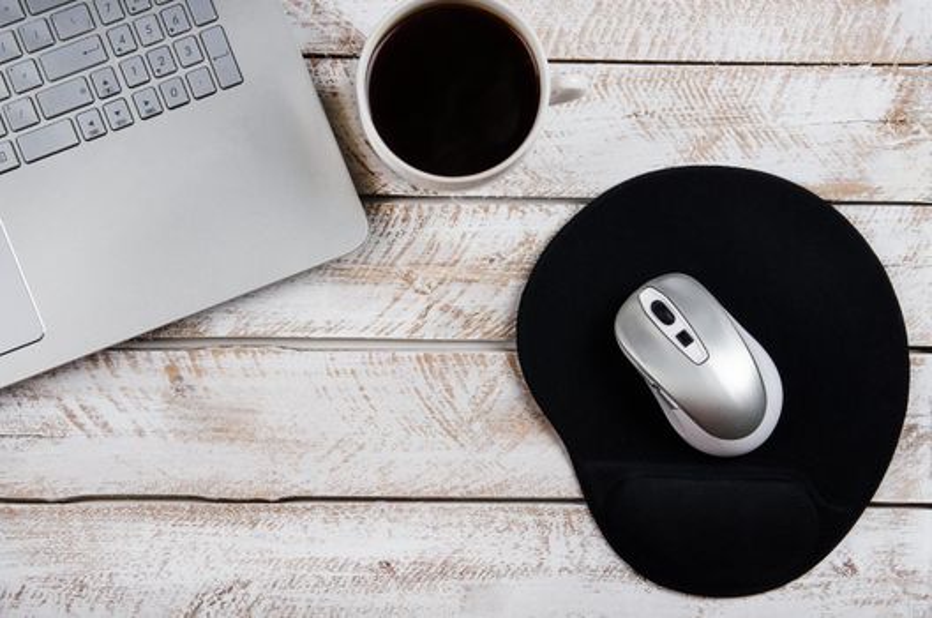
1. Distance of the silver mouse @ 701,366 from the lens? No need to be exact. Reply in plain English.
From where the picture was taken, the silver mouse @ 701,366 is about 78 centimetres away.
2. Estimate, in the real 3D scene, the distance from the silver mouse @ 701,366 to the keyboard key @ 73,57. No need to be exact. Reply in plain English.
The actual distance between the silver mouse @ 701,366 and the keyboard key @ 73,57 is close to 38 centimetres.
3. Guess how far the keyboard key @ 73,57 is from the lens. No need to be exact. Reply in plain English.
The keyboard key @ 73,57 appears at a camera distance of 77 centimetres.
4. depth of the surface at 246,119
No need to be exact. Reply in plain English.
The distance from the camera to the surface at 246,119 is 79 centimetres.
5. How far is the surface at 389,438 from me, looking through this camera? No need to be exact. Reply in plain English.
The camera sees the surface at 389,438 at a depth of 85 centimetres.
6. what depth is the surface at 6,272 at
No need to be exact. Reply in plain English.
The distance between the camera and the surface at 6,272 comes out to 79 centimetres.
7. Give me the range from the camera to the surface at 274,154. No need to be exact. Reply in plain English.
In camera coordinates, the surface at 274,154 has a depth of 80 centimetres.
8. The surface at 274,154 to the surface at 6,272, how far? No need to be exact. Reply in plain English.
The 3D distance between the surface at 274,154 and the surface at 6,272 comes to 16 centimetres.
